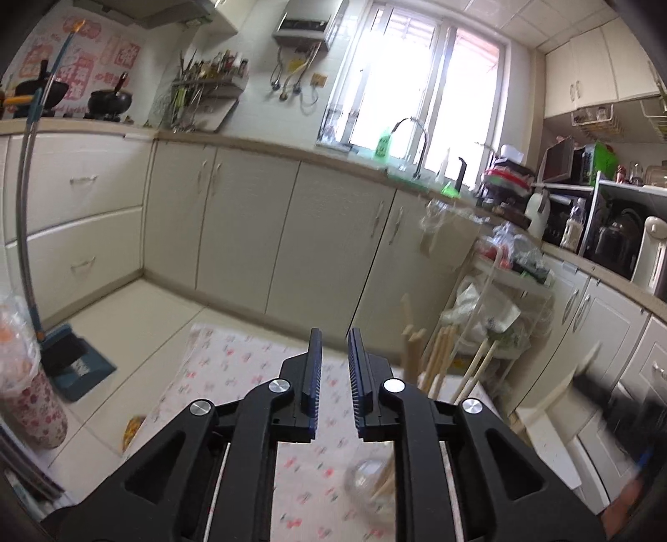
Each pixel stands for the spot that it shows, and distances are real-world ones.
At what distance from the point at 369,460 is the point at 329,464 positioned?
0.049 metres

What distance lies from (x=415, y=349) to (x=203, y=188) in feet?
3.518

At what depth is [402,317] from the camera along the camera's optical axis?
1.042m

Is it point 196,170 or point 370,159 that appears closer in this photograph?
point 196,170

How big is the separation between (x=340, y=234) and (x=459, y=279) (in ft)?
1.611

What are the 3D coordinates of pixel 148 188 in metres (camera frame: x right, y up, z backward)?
(-0.897, 0.405, -0.976)

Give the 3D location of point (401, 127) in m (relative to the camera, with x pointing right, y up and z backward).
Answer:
(0.428, 0.888, -1.373)

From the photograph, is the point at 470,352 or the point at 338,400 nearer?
the point at 338,400

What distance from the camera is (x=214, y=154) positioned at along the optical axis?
91.1 cm

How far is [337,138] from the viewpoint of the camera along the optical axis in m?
1.424

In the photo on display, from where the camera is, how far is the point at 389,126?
1.312m

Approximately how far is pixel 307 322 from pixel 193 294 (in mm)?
586

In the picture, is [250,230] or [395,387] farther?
[250,230]

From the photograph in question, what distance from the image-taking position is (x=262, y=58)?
1181mm

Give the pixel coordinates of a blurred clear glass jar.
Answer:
(369, 486)

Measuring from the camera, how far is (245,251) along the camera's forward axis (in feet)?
3.395

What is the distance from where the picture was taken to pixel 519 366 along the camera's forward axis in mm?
834

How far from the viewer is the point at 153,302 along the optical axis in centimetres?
101.0
